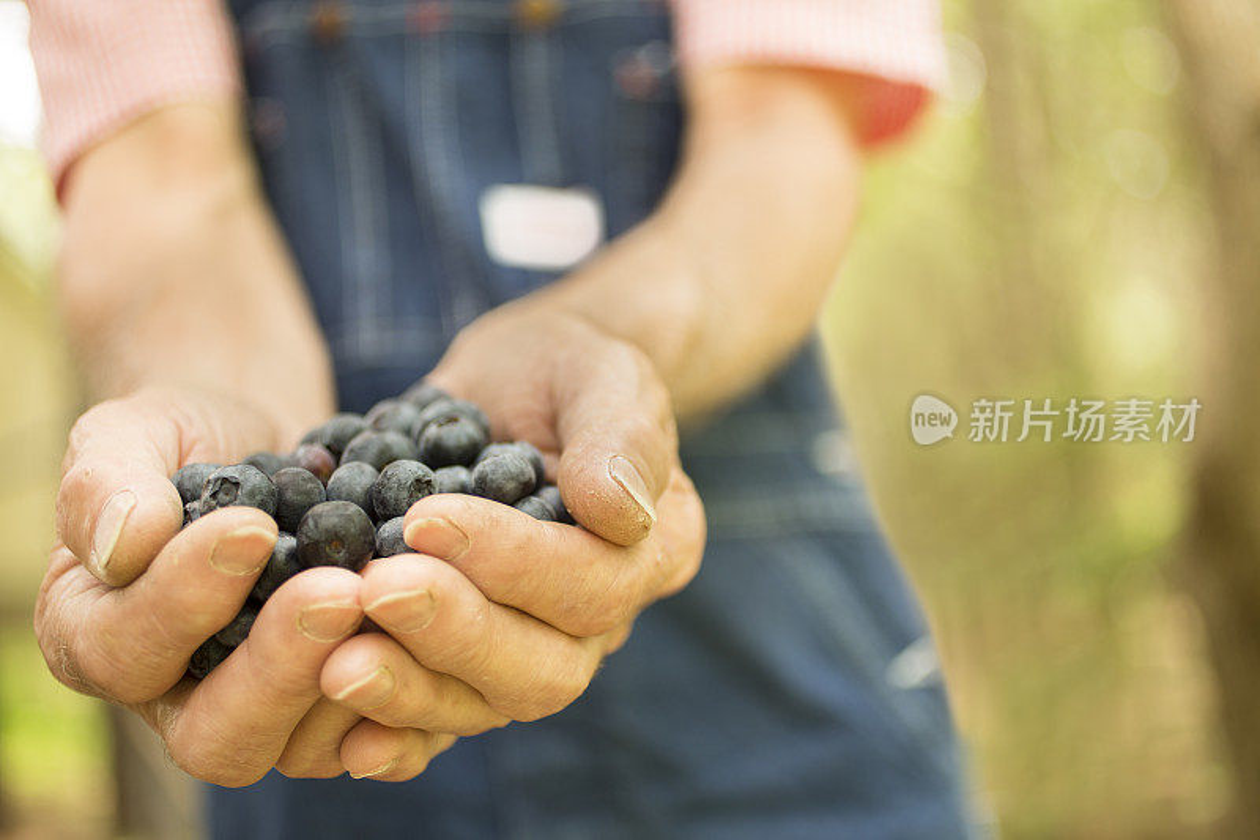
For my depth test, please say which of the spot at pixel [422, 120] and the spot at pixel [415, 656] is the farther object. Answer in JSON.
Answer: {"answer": "spot at pixel [422, 120]"}
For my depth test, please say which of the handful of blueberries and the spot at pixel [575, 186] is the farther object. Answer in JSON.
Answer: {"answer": "spot at pixel [575, 186]"}
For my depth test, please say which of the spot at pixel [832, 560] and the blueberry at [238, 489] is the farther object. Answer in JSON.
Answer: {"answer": "spot at pixel [832, 560]"}
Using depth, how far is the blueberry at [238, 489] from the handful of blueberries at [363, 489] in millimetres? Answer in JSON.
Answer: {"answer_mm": 31}
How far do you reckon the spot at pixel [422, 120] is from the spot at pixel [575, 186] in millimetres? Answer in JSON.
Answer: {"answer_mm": 59}
